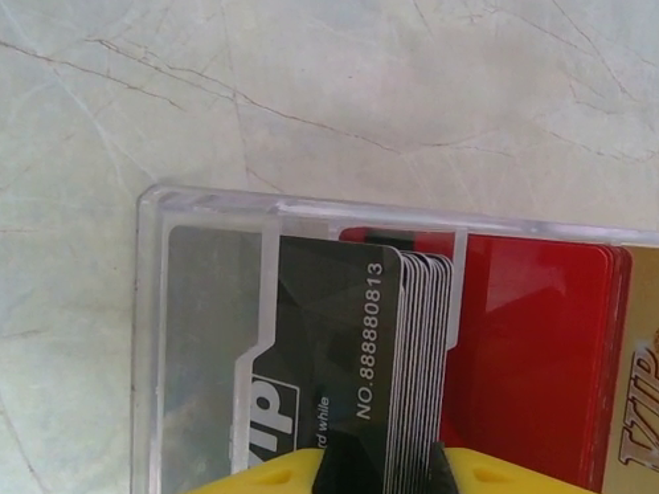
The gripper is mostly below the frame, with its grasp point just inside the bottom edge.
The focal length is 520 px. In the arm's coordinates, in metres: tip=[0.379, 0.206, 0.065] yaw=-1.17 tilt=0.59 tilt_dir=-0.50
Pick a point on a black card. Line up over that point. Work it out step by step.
Black card: at (335, 343)
Going straight down, the gripper lands at: (383, 476)
Error right in the picture ≈ -0.009 m
Error up in the picture ≈ 0.025 m
Picture right, in the arm's axes = (cos(yaw), sin(yaw)) = (cos(-1.17), sin(-1.17)) = (0.390, -0.921)
Picture up, in the arm's axes = (-sin(yaw), cos(yaw)) = (0.921, 0.390)
Move = error right × picture right + error up × picture up = -0.009 × (0.390, -0.921) + 0.025 × (0.921, 0.390) = (0.020, 0.018) m
Goal = tip + move = (0.379, 0.206) + (0.020, 0.018) = (0.399, 0.224) m
Distance to move = √(0.020² + 0.018²) = 0.027 m
Lined up to begin with (within 0.02 m)? 0.027 ≥ 0.02, so no
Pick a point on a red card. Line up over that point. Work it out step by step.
Red card: at (528, 343)
Going straight down, the gripper lands at: (383, 476)
Error right in the picture ≈ 0.028 m
Error up in the picture ≈ 0.023 m
Picture right, in the arm's axes = (cos(yaw), sin(yaw)) = (cos(-1.17), sin(-1.17)) = (0.390, -0.921)
Picture up, in the arm's axes = (-sin(yaw), cos(yaw)) = (0.921, 0.390)
Move = error right × picture right + error up × picture up = 0.028 × (0.390, -0.921) + 0.023 × (0.921, 0.390) = (0.032, -0.017) m
Goal = tip + move = (0.379, 0.206) + (0.032, -0.017) = (0.411, 0.189) m
Distance to move = √(0.032² + (-0.017)²) = 0.036 m
Lined up to begin with (within 0.02 m)? 0.036 ≥ 0.02, so no
